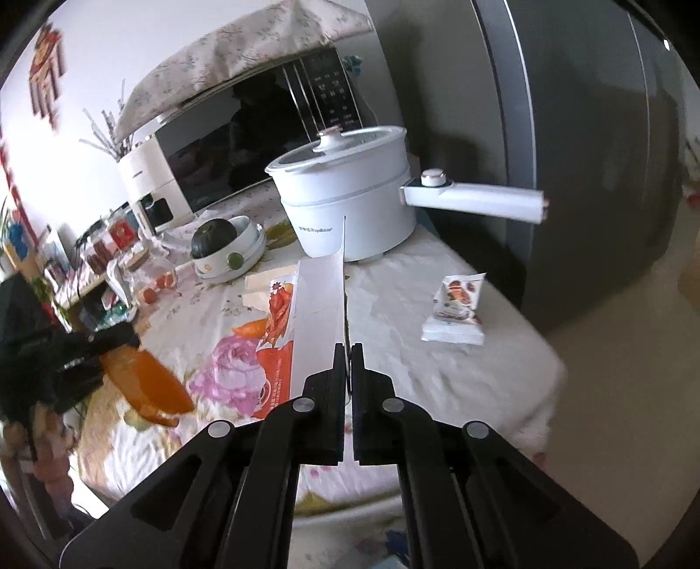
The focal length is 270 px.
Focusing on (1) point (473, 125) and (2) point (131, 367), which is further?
(1) point (473, 125)

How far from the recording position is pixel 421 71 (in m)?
0.45

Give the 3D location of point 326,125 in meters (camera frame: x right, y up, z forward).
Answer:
(-0.050, 0.332, 0.489)

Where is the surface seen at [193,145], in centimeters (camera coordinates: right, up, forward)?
(-34.9, 31.2, 46.7)

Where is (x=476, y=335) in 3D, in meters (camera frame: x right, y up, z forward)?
(0.125, -0.049, 0.243)

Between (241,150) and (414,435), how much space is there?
1.991 feet

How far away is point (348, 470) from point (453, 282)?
0.791ft

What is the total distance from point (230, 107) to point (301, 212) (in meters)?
0.32

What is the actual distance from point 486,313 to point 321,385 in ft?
0.83

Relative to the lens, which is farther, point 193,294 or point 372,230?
point 193,294

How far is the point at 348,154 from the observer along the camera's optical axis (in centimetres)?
30.7

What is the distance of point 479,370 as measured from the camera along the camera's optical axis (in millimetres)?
233

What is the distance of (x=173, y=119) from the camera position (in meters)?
0.42

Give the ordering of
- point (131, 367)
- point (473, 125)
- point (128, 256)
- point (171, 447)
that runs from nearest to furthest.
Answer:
point (131, 367), point (171, 447), point (473, 125), point (128, 256)

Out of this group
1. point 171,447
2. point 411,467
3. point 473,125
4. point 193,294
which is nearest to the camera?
point 411,467

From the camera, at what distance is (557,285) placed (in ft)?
1.33

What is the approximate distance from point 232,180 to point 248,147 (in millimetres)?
86

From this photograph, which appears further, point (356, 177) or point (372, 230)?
point (372, 230)

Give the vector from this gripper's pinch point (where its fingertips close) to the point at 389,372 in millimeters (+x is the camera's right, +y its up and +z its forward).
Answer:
(39, -52, 136)

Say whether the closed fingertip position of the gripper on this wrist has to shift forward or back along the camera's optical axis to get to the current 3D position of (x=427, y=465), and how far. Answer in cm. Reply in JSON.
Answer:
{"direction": "back", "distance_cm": 7.6}

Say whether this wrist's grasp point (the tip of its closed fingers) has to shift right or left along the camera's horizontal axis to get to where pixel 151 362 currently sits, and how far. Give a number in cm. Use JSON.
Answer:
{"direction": "left", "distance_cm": 15.3}

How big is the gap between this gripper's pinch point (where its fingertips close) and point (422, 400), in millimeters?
139

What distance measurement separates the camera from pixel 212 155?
1.617ft

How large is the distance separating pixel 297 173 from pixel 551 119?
0.35m

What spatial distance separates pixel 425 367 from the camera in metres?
0.26

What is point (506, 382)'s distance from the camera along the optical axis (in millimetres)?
213

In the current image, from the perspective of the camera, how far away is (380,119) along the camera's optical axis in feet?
2.40
